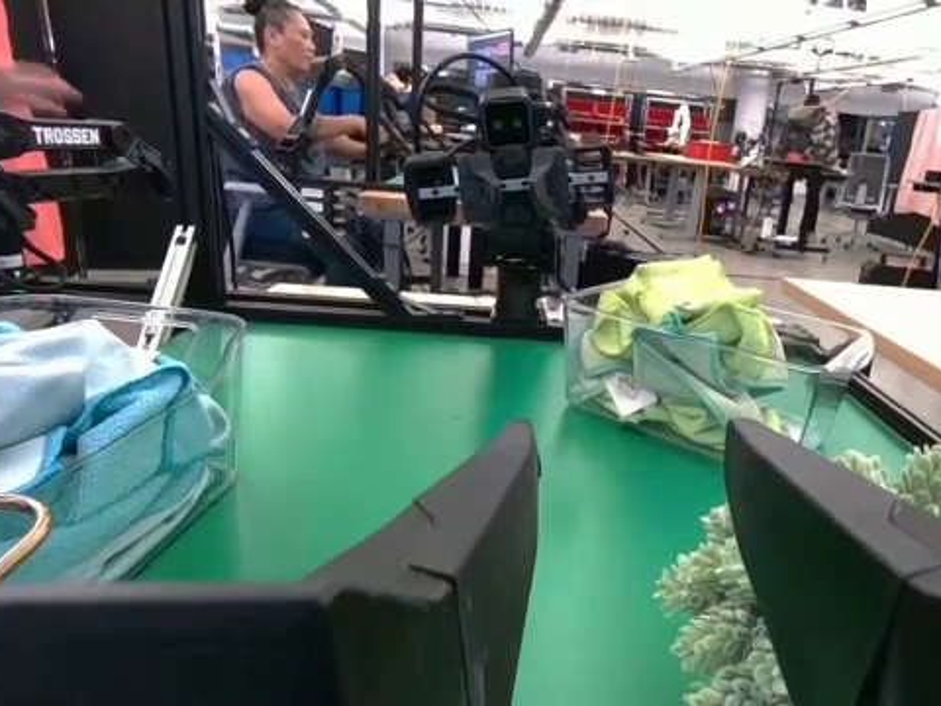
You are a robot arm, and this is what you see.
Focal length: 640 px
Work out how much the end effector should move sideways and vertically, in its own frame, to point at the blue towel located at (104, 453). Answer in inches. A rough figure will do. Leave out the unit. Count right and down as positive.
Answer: (-9, 4)
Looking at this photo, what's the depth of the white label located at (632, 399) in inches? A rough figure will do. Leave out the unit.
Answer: 22
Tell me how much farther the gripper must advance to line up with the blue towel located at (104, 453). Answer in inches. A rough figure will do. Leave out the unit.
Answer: 7
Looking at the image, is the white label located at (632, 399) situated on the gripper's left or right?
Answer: right
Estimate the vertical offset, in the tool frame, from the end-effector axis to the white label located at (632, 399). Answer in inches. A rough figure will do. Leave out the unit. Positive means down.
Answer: 7
